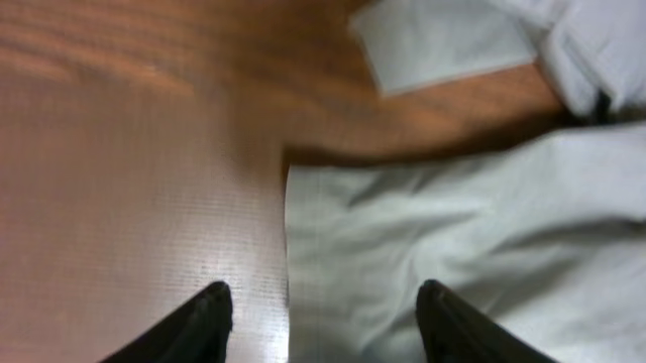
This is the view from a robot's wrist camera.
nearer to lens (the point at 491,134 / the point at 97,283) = point at 97,283
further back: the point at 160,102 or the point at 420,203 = point at 420,203
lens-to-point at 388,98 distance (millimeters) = 197
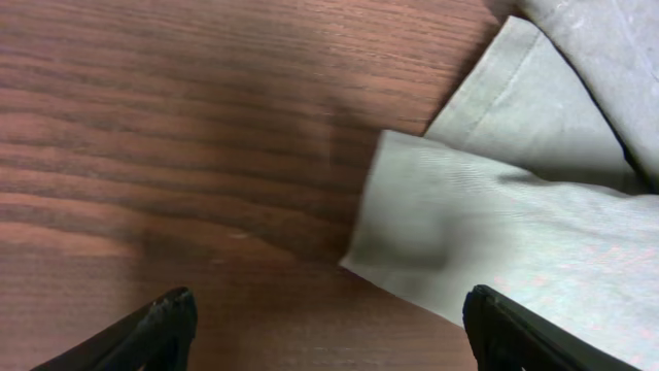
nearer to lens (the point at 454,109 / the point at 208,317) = point at 208,317
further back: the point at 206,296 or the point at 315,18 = point at 315,18
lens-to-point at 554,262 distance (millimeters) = 154
